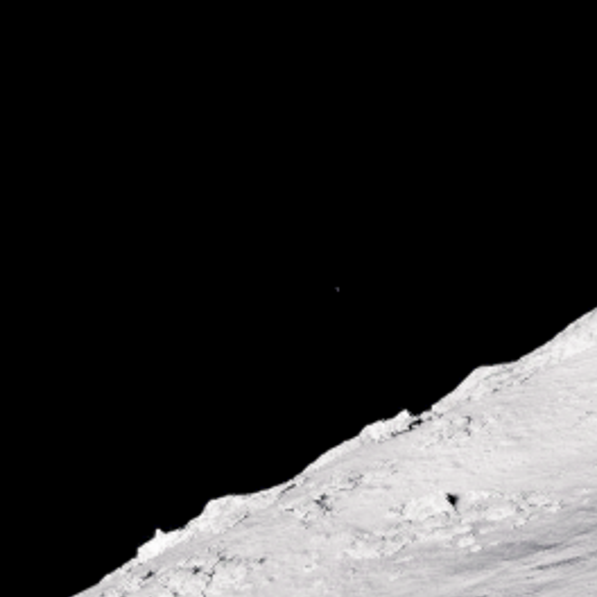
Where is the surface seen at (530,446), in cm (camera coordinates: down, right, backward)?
(954, 1430, -4449)

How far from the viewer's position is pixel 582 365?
5720 centimetres

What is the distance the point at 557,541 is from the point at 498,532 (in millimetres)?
4719

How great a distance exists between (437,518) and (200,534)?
24383 millimetres

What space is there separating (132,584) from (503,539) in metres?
25.8

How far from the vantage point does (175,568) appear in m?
45.8

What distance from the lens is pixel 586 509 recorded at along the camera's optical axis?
31.9 metres

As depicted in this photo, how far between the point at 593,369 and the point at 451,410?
12.2 metres

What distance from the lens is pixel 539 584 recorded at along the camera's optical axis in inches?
947

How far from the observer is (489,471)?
42610 mm

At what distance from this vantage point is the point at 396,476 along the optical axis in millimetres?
46955

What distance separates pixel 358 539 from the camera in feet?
126

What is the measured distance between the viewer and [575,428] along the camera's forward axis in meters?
44.9

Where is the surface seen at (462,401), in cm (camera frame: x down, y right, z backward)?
(967, 1445, -6398)

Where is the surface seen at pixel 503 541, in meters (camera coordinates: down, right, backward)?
(11.16, 9.18, -31.76)

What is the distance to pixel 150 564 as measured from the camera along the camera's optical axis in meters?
52.7
